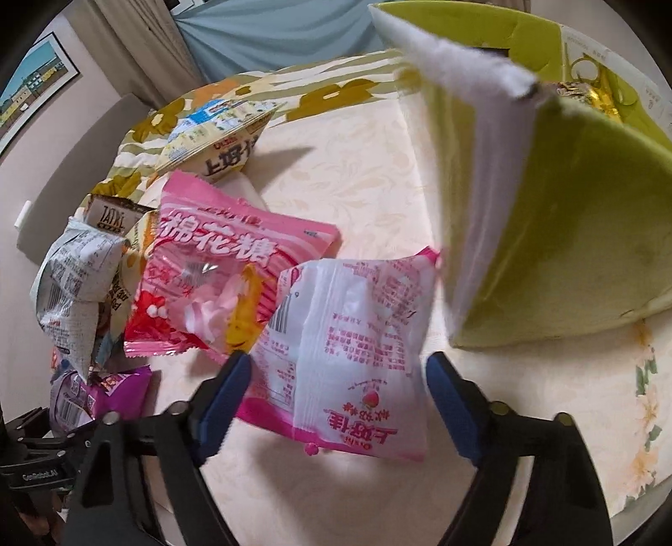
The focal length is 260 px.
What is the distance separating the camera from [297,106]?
1.947 feet

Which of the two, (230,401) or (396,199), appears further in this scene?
(396,199)

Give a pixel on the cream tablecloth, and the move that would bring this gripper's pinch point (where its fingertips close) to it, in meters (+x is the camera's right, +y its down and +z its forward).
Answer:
[378,168], offset (0.032, -0.127, 0.052)

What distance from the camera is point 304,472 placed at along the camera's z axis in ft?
0.375

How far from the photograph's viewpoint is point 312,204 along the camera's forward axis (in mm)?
184

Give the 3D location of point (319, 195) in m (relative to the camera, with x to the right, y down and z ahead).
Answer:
(-0.011, -0.069, 0.186)

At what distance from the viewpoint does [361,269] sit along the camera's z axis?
10.4 cm

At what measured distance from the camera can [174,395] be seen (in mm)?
156

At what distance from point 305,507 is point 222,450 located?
0.065 m

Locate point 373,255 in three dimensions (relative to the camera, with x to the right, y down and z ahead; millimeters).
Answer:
(24, -19, 157)

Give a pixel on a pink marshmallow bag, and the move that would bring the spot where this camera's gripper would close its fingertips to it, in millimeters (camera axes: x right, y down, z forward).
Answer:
(219, 269), offset (-58, -45, -11)

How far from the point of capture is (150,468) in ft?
0.427

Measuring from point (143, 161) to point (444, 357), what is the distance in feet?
3.579

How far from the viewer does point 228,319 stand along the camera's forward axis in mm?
118

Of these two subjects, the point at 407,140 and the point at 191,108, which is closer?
the point at 407,140

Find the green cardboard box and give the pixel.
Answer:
(588,235)

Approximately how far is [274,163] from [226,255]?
0.139m

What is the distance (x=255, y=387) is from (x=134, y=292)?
12.9 cm

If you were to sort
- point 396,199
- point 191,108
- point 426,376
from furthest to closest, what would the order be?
point 191,108, point 396,199, point 426,376

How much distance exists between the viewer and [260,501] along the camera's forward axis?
0.360 ft
